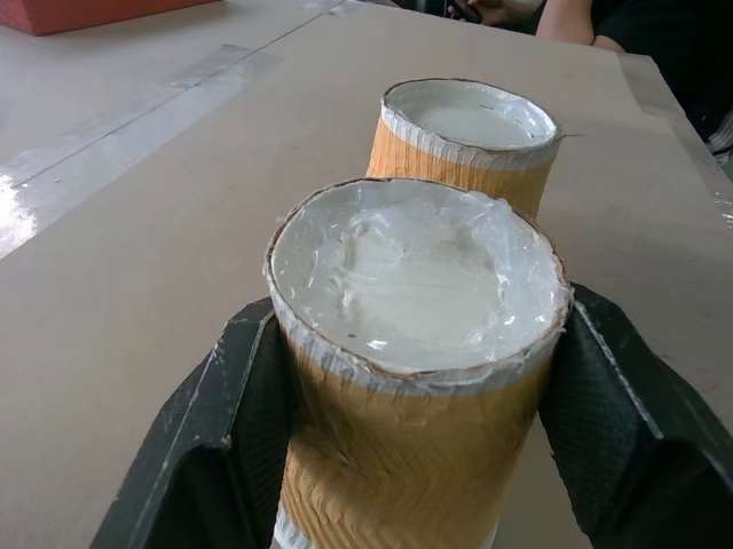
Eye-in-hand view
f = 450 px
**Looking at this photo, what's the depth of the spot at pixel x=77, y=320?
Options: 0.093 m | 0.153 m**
0.153 m

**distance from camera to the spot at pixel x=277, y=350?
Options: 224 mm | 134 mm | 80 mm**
80 mm

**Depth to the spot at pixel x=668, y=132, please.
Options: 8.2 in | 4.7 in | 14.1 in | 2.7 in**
14.1 in

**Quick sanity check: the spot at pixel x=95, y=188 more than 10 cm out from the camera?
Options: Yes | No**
Yes

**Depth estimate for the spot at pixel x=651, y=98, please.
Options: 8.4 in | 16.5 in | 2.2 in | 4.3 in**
16.5 in

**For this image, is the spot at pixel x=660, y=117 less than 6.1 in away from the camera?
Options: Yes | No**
No

